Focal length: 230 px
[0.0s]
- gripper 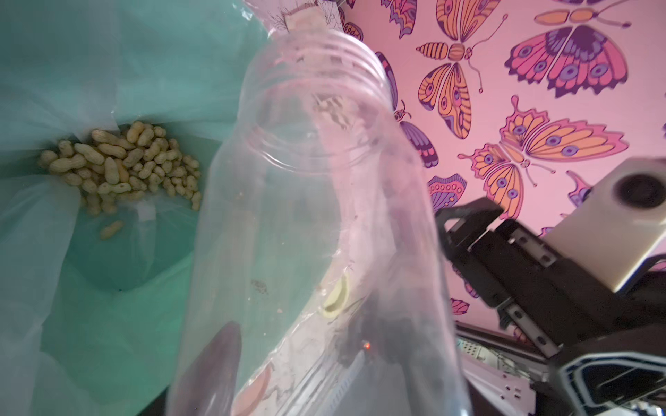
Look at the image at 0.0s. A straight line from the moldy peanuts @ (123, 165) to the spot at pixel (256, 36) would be 9 inches long.
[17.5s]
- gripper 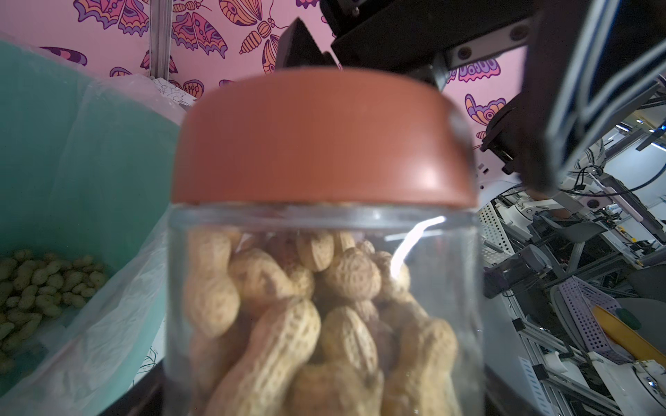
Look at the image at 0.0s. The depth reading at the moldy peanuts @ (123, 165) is 11 inches.
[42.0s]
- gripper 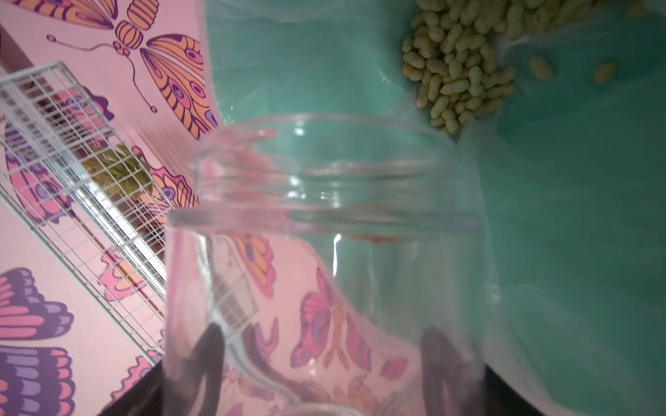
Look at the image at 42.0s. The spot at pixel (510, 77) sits 9 inches from the camera.
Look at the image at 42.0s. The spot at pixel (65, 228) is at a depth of 13 inches.
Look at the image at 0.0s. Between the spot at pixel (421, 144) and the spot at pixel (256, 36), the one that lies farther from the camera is the spot at pixel (421, 144).
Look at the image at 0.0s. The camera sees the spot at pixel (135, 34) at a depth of 6 inches.
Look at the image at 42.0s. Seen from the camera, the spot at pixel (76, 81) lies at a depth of 13 inches.
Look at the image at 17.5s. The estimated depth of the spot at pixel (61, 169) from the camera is 9 inches.
